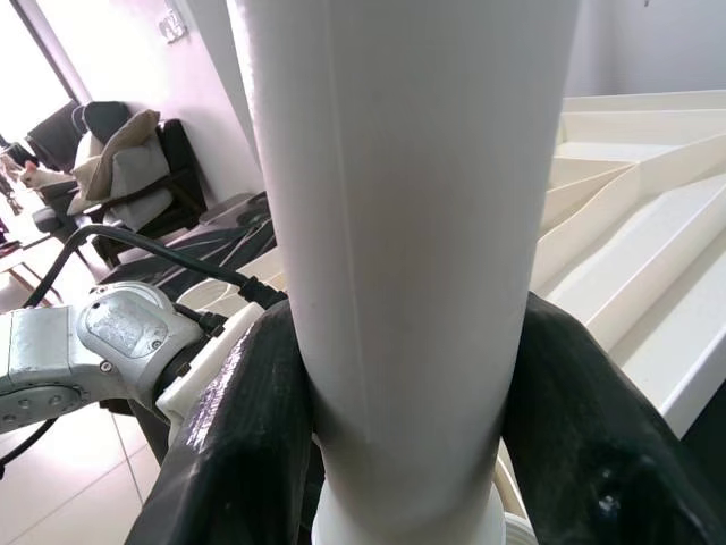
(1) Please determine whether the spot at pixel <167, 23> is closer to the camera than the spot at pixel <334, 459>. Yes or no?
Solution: no
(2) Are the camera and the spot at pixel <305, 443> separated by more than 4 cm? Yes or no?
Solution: yes
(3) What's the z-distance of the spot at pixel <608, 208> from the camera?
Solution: about 37.7 cm
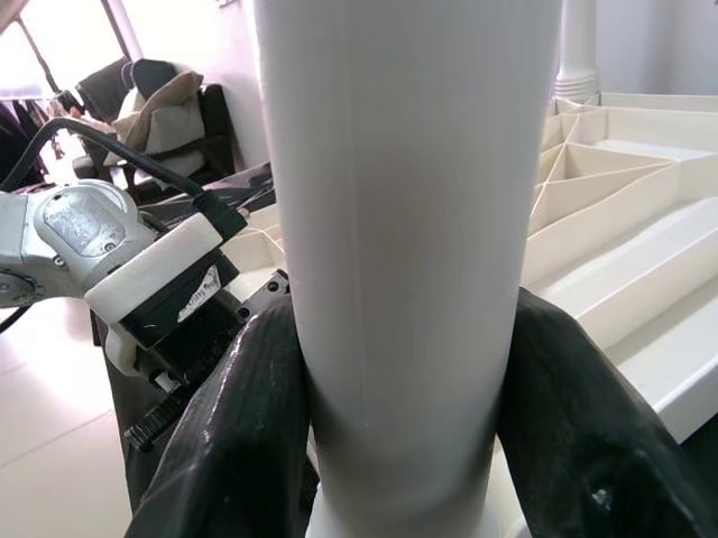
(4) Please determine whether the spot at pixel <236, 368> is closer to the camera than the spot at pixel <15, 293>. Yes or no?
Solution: yes
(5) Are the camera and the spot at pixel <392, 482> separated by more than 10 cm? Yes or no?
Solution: no
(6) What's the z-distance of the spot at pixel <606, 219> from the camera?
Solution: about 32.8 cm
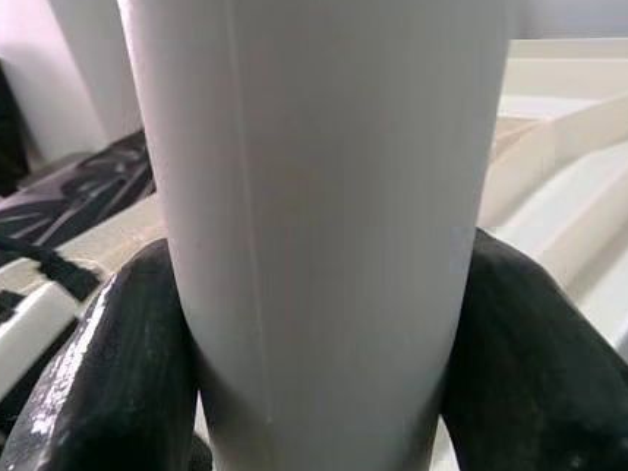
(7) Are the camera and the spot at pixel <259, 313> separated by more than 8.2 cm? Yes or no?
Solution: no
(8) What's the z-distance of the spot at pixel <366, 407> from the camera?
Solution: about 6.8 cm
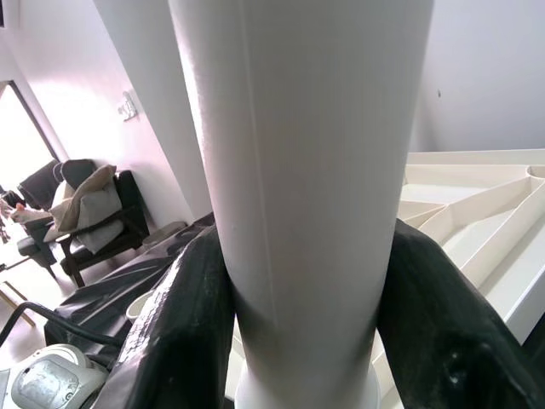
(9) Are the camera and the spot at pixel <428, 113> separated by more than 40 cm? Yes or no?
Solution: yes
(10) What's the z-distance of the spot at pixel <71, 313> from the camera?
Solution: about 58.0 cm
